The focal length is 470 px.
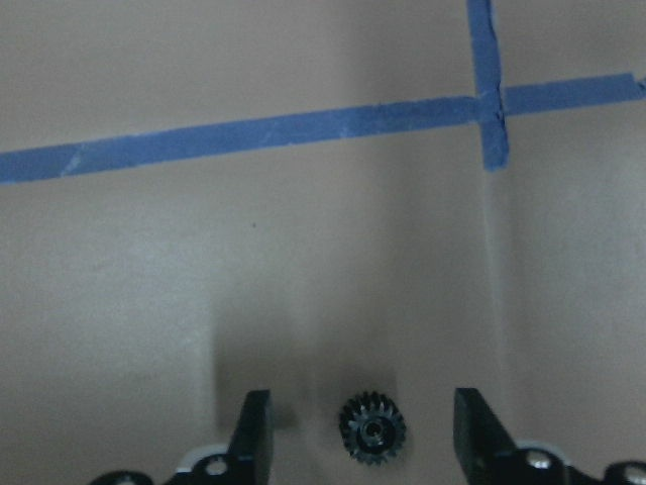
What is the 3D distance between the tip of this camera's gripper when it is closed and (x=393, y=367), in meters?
0.019

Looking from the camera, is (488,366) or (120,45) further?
(488,366)

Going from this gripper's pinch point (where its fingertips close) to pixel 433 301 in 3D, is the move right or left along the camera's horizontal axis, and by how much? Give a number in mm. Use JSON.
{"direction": "right", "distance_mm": 26}

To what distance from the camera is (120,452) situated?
0.515ft

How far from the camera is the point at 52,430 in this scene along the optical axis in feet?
0.506

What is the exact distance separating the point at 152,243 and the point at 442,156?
0.102 m

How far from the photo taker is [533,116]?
0.539ft

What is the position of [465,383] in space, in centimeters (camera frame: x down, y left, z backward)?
(5.0, -5.0, -16.9)

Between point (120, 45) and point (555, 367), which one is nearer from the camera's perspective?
point (120, 45)

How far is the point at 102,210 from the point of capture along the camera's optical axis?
151mm

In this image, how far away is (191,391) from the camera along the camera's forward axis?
6.23 inches

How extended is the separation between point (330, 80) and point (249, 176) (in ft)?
0.137

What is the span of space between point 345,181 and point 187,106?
5.7 centimetres

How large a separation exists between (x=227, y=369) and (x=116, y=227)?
59 mm

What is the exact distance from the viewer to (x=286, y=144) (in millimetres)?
156

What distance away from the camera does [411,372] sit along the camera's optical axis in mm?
166

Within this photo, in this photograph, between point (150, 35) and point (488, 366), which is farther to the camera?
point (488, 366)

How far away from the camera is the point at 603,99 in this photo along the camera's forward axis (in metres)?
0.167

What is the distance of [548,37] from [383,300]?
10.8 centimetres

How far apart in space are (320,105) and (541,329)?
0.368 ft

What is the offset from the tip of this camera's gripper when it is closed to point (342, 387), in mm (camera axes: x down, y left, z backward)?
(-7, 7, -3)

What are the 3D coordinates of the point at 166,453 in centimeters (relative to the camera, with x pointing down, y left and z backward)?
(7.1, 5.4, -15.9)

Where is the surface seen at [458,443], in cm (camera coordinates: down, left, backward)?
(6.2, -4.2, -14.7)

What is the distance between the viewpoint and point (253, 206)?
15.6 centimetres
